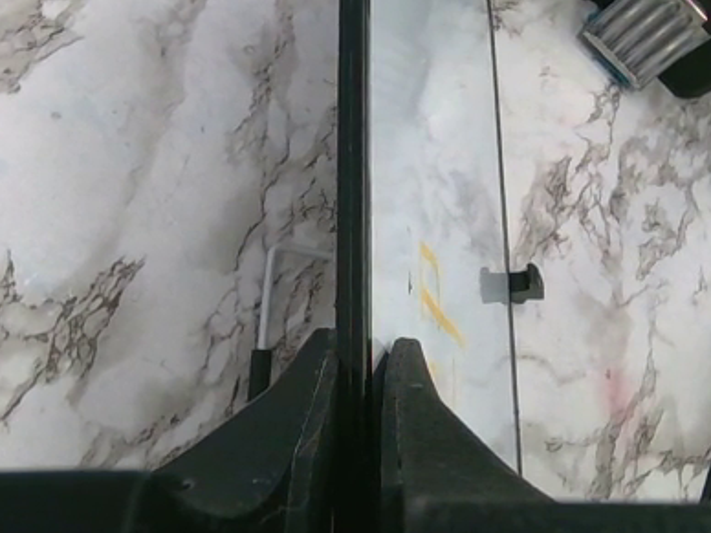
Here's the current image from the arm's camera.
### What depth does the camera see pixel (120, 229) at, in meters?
0.349

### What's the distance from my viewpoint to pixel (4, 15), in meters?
0.352

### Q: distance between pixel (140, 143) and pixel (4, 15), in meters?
0.086

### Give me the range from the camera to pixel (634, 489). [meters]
0.449

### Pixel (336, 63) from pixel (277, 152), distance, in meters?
0.076

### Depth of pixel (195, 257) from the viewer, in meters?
0.362

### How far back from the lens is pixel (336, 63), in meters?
0.434

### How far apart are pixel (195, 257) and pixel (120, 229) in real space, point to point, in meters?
0.038

